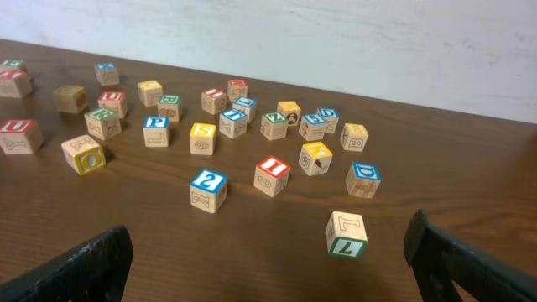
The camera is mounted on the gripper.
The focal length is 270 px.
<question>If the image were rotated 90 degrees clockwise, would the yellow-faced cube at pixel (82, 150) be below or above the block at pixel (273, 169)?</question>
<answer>above</answer>
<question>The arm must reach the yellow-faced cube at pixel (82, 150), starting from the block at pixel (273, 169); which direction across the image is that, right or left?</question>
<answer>left</answer>
